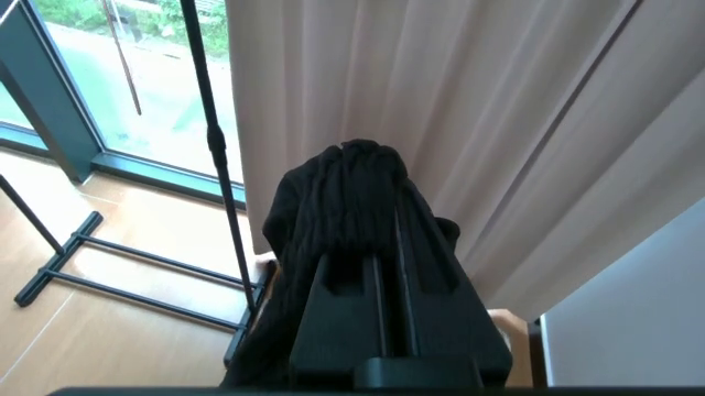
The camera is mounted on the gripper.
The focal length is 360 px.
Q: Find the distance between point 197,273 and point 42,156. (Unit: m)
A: 0.98
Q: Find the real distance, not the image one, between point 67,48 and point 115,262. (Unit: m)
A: 0.81
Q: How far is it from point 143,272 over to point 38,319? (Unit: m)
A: 0.33
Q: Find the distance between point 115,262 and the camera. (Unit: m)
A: 1.30
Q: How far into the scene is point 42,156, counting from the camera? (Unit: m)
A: 1.57
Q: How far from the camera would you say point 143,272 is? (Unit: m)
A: 1.28
